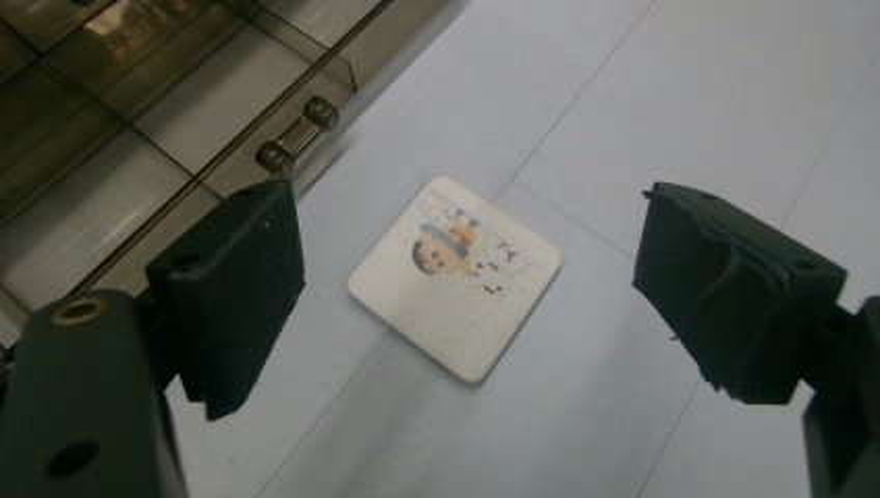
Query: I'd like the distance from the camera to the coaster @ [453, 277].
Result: 156 mm
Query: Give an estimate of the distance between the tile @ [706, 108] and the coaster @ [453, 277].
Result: 130 mm
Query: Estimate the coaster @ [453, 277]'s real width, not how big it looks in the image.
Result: 57 mm
